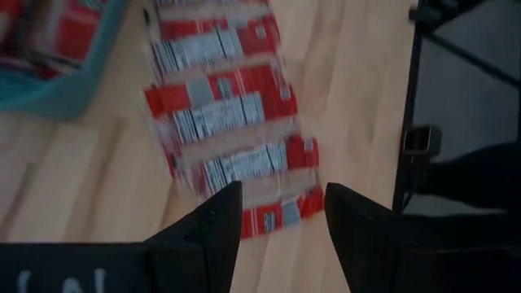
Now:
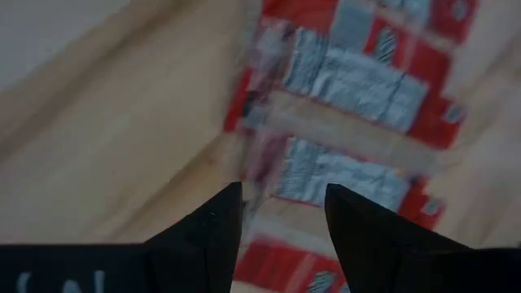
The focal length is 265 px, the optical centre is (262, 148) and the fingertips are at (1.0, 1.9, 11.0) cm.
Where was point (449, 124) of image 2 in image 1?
[288, 100]
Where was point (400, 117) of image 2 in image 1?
[256, 115]
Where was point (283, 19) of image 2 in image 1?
[164, 113]
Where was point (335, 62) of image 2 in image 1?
[200, 117]
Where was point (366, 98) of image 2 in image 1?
[230, 120]
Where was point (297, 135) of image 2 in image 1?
[205, 160]
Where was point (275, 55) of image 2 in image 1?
[171, 131]
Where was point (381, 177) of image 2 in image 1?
[266, 149]
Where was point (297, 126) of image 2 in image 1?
[203, 156]
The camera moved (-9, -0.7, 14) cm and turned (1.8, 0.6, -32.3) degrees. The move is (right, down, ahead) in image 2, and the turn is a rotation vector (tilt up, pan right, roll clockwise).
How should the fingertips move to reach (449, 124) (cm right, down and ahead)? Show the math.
Match in image 1: (288, 100)
Lens distortion: small
With the camera's turn undone = (288, 100) rotated by (-1.8, -0.6, 32.3) degrees = (304, 129)
Shift in x = 304 - 449 = -145 px
Pixels from centre = 304 - 262 = 42 px
Depth = (focal length × move right - pixels from centre × move ahead) / shift = (265 × (-9) - 42 × 14) / (-145) = (-2385 - 588) / (-145) = -2973 / (-145) = 20.5 cm
Right of the camera ≈ 14.7 cm
Down from the camera ≈ -2.0 cm
Offset = (right, down, depth) - fingertips = (14.7, -2.0, 20.5) - (1.0, 1.9, 11.0) = (13.7, -3.9, 9.5) cm
Between the fingers? no
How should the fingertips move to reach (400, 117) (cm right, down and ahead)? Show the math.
Match in image 1: (256, 115)
Lens distortion: small
With the camera's turn undone = (256, 115) rotated by (-1.8, -0.6, 32.3) degrees = (270, 124)
Shift in x = 270 - 400 = -130 px
Pixels from centre = 270 - 262 = 8 px
Depth = (focal length × move right - pixels from centre × move ahead) / shift = (265 × (-9) - 8 × 14) / (-130) = (-2385 - 112) / (-130) = -2497 / (-130) = 19.2 cm
Right of the camera ≈ 10.2 cm
Down from the camera ≈ -2.3 cm
Offset = (right, down, depth) - fingertips = (10.2, -2.3, 19.2) - (1.0, 1.9, 11.0) = (9.2, -4.2, 8.2) cm
Between the fingers? no
